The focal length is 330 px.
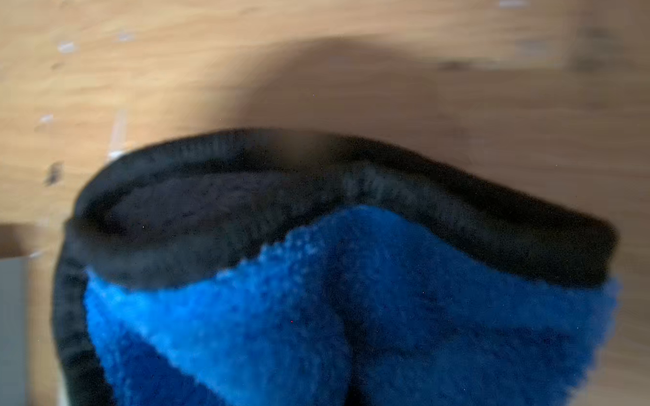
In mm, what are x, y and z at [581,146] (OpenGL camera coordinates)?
(72, 15, -99)

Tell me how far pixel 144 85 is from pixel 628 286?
0.169m

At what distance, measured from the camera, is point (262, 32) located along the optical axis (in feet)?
0.379

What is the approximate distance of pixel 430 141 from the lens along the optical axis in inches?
4.16

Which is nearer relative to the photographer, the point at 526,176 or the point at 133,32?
the point at 526,176

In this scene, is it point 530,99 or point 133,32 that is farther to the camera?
point 133,32

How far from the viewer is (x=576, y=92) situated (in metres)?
0.100

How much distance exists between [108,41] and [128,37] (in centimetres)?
1.0

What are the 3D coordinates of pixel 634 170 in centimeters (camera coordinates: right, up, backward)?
(8.4, 0.8, -9.7)

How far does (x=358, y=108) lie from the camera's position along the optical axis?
0.359ft

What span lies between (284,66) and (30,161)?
4.77 inches

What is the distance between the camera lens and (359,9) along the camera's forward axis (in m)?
0.110

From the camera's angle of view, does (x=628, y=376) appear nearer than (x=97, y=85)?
Yes

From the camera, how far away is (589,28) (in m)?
0.099

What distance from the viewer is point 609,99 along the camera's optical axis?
9.8cm

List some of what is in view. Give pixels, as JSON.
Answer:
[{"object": "gathered cloth", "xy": [336, 345]}]

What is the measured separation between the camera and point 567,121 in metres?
0.100
